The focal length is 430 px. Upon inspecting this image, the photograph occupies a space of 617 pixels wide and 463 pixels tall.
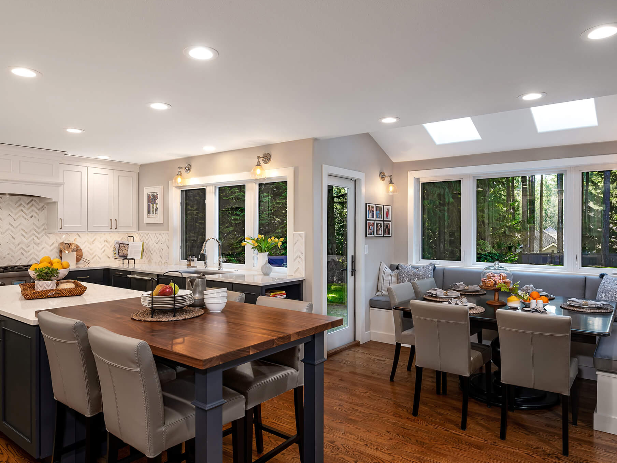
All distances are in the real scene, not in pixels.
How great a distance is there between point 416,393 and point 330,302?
6.12ft

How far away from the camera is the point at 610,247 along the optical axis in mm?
4532

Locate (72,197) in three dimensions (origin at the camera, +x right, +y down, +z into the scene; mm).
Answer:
(-3141, -453, 5836)

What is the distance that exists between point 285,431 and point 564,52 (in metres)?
2.89

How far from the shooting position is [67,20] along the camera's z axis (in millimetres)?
1996

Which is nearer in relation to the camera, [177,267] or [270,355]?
[270,355]

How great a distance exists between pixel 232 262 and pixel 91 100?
105 inches

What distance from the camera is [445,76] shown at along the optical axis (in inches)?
106

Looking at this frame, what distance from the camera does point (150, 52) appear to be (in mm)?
2342

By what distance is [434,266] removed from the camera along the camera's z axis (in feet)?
17.9

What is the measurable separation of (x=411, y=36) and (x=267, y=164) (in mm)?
2968

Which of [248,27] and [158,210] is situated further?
[158,210]

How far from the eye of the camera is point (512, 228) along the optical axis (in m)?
5.19

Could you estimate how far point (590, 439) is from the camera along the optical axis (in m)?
2.87

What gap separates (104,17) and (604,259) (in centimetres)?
501

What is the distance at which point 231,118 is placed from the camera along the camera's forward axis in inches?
148

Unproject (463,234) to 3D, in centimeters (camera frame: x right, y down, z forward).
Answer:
(198, 4, 547)

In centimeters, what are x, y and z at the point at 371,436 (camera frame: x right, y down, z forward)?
(43, 139, 292)

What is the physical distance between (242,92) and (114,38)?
3.29ft

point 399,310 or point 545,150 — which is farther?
point 545,150

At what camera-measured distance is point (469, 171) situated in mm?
5390

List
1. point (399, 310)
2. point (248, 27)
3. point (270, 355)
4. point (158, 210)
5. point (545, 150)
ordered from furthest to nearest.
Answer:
1. point (158, 210)
2. point (545, 150)
3. point (399, 310)
4. point (270, 355)
5. point (248, 27)

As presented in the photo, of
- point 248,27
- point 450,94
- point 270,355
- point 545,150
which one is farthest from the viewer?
point 545,150
